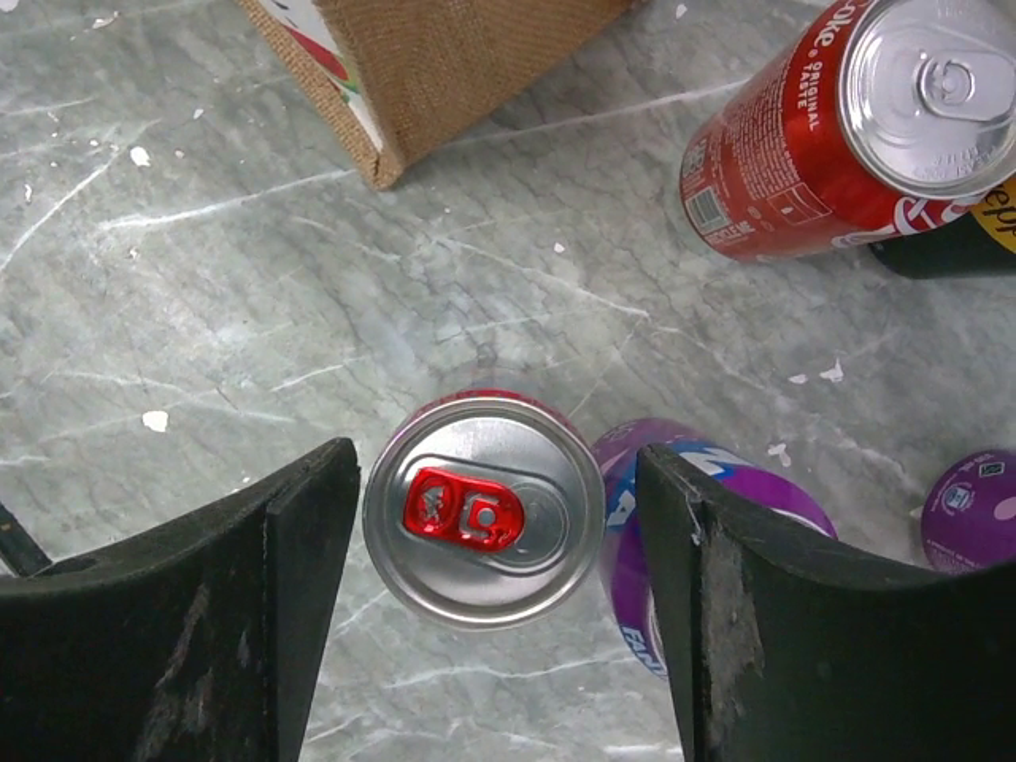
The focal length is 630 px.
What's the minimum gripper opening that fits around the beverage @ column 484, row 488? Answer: 51 millimetres
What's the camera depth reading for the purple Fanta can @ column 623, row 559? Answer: 170 millimetres
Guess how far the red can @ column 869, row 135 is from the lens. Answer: 148 millimetres
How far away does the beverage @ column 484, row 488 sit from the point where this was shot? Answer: 130 millimetres
